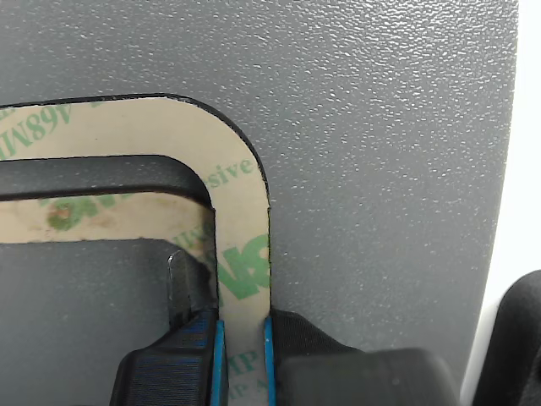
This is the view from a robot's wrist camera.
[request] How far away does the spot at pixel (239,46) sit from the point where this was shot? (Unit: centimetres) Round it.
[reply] 10cm
